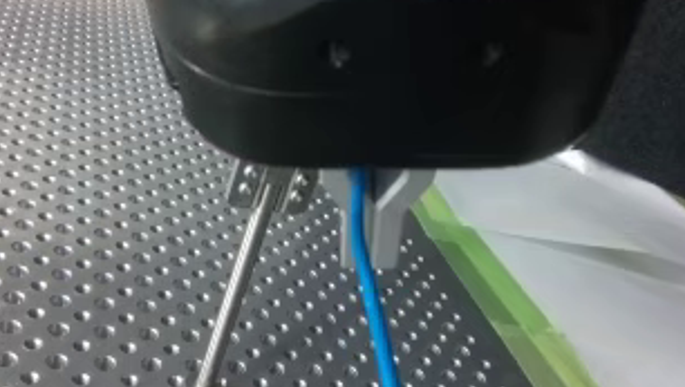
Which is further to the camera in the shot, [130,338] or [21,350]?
[130,338]

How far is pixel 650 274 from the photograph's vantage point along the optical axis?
23.52 inches

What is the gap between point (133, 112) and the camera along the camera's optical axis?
51.9 centimetres

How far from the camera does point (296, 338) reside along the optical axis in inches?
13.86

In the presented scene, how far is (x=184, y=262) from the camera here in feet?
1.244

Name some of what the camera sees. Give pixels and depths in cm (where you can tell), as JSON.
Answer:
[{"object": "post", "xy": [231, 305], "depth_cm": 26.8}, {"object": "blue cable", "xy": [377, 323]}]

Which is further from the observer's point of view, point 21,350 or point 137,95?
point 137,95

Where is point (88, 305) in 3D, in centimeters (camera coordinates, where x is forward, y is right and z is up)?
(32.1, -12.2, -5.4)

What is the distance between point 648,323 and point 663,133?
388 millimetres

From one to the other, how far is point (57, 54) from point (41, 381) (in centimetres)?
36.8

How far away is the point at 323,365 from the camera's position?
0.341 m

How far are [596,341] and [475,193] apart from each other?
0.635 ft

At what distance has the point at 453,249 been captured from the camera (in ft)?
1.640

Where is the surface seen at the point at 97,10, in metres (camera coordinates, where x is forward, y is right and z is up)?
(0.696, -0.250, 0.187)

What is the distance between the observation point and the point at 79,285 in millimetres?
332

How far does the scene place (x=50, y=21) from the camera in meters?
0.625

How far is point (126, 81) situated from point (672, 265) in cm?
50.8

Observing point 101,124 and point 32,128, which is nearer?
point 32,128
